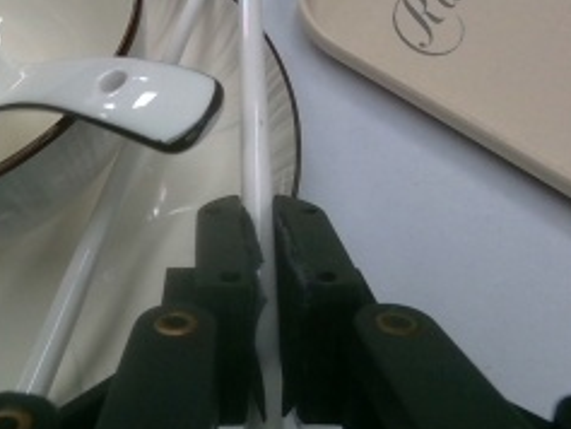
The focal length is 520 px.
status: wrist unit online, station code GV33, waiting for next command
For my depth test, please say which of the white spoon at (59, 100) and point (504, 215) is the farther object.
point (504, 215)
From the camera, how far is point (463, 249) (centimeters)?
~18.7 centimeters
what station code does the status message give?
GV33
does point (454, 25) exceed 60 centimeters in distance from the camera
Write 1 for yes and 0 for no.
0
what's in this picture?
a dark gripper is closed around a thin white stick, next to a white spoon, dark-rimmed dishes, another white stick and a beige tray-like item with script lettering.
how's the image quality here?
a bit soft and grainy
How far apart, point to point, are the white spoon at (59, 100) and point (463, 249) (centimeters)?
~14.1 centimeters
